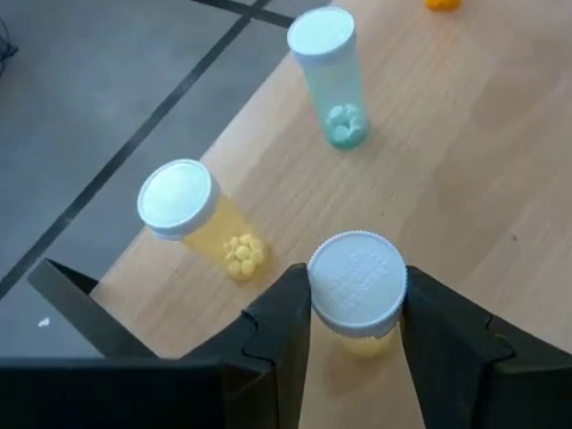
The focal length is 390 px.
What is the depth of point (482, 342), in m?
0.065
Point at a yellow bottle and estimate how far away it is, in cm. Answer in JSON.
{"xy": [188, 215], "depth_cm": 12.3}
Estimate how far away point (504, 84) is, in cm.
19.1
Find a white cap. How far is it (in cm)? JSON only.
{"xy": [355, 267], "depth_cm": 9.9}
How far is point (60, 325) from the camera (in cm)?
134.9
